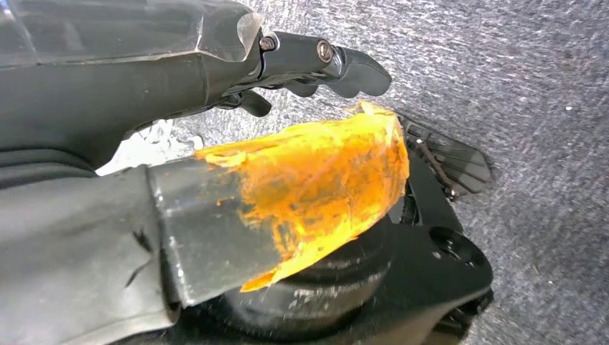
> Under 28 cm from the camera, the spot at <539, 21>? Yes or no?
No.
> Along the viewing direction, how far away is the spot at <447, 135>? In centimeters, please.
55.0 cm.
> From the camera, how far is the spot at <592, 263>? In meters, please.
0.469 m.
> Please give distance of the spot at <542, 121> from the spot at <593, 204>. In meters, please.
0.141 m.
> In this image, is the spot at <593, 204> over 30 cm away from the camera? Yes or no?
Yes.
